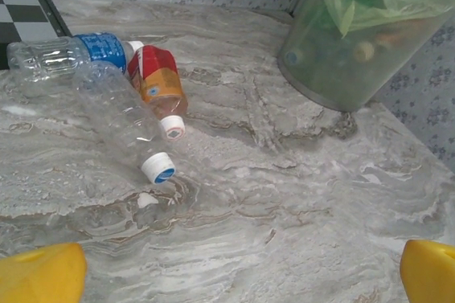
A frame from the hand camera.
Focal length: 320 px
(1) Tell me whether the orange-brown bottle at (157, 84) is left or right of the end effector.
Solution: left
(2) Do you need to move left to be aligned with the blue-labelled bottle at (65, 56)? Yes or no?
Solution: yes
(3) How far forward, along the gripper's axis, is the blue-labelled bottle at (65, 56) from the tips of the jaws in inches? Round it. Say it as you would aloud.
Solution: twelve inches
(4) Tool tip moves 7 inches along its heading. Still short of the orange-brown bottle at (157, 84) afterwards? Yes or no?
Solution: yes
